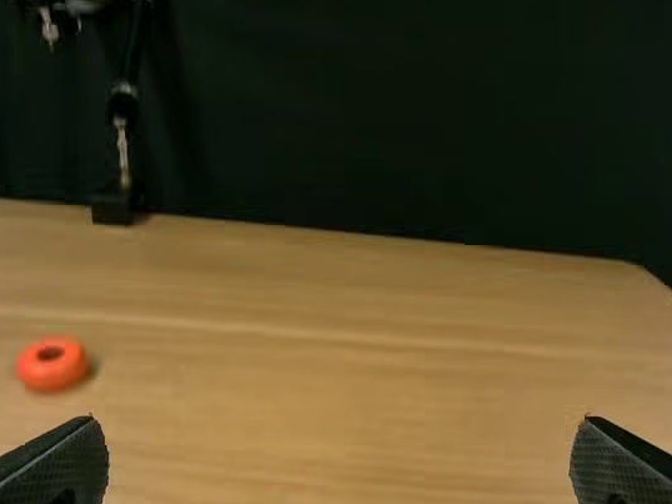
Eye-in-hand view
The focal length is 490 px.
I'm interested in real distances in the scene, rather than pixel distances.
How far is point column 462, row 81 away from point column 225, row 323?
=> 41cm
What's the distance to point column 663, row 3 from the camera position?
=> 57cm
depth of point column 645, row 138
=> 63cm
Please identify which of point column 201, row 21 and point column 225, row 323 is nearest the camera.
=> point column 225, row 323
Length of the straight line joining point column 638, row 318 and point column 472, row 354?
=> 24cm
